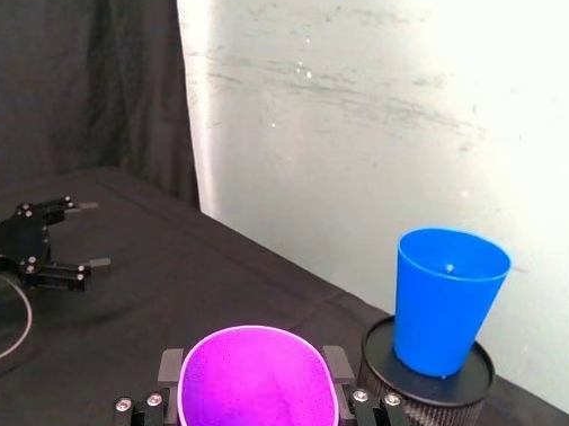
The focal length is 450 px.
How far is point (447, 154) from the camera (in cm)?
67.9
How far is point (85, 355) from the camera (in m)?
0.438
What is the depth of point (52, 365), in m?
0.425
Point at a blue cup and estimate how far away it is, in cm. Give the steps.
Location: (433, 253)
Opposite edges: (402, 362), (465, 232)
Apparent span = √((465 − 402)² + (362 − 232)²) = 144 px
Real span ≈ 9.5 cm
Distance = focal length × real span / apparent span = 450 × 9.5 / 144 = 29.7 cm
